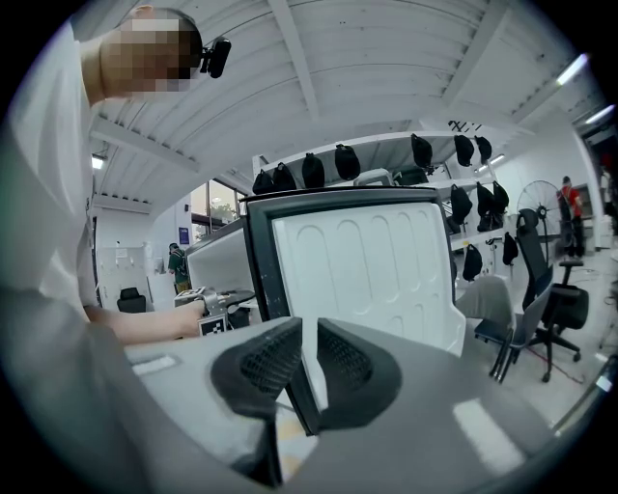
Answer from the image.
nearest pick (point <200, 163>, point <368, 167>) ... Point <368, 167>.
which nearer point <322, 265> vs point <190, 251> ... Point <322, 265>.
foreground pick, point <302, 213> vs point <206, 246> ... Point <302, 213>.
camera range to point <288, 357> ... 8.8 centimetres.
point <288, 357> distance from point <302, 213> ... 16.4 centimetres.
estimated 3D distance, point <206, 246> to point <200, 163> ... 240.0 centimetres.
